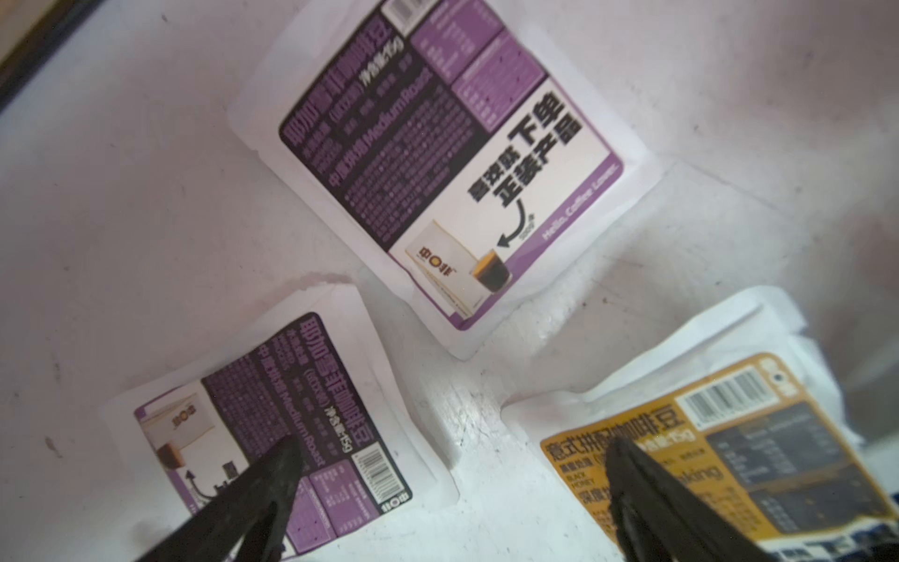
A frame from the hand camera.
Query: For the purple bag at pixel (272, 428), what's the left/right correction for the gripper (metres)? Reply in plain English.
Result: The side-to-side move that centers the gripper on the purple bag at pixel (272, 428) is 0.071 metres to the left.
